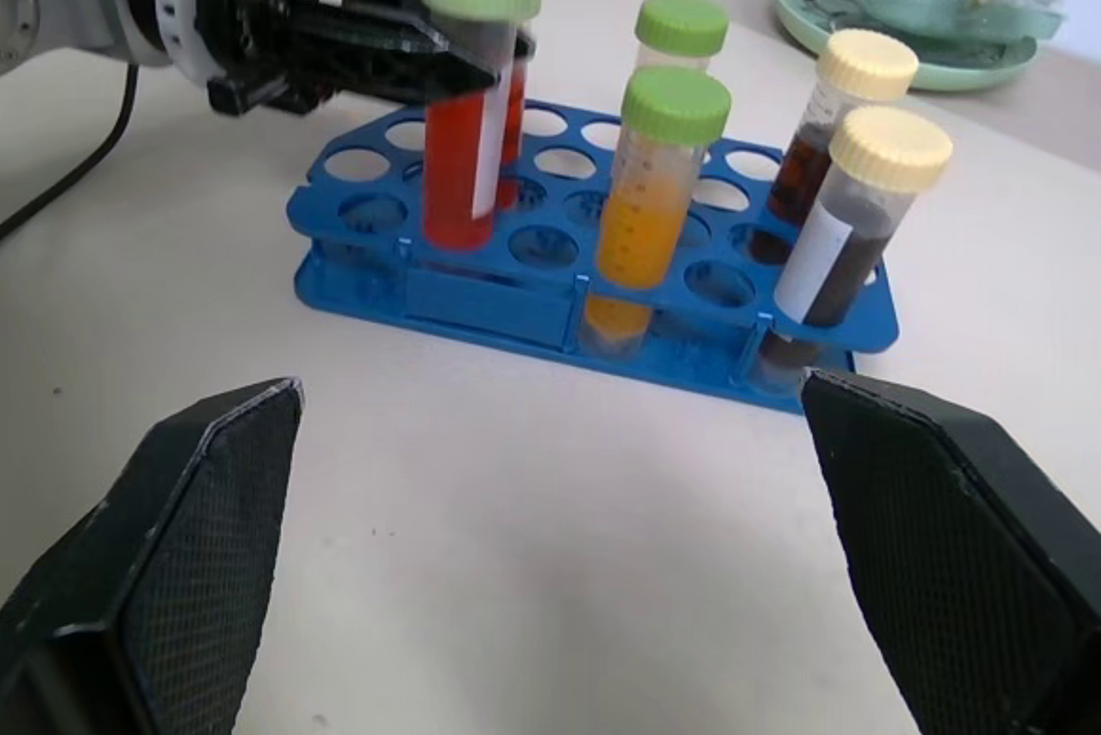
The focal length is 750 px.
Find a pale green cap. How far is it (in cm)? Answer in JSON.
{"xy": [672, 105], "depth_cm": 23.5}
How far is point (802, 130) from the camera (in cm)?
30.5
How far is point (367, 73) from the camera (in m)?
0.243
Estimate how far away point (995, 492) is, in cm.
6.6
